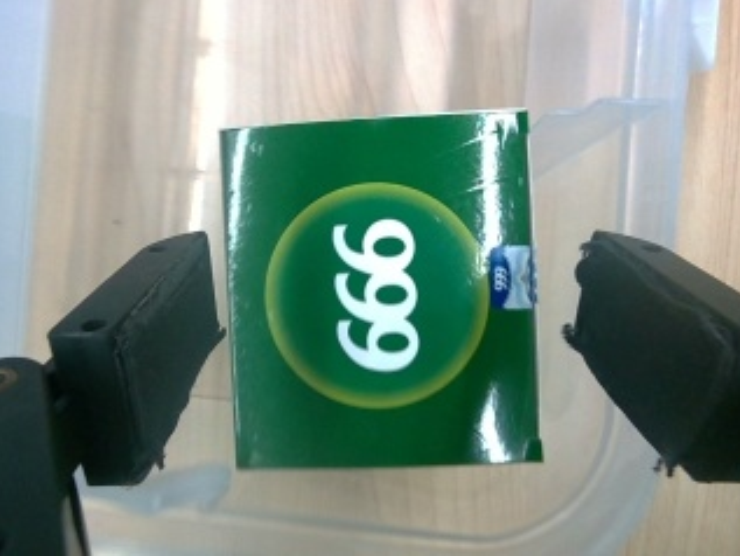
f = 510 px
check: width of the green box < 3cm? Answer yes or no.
No.

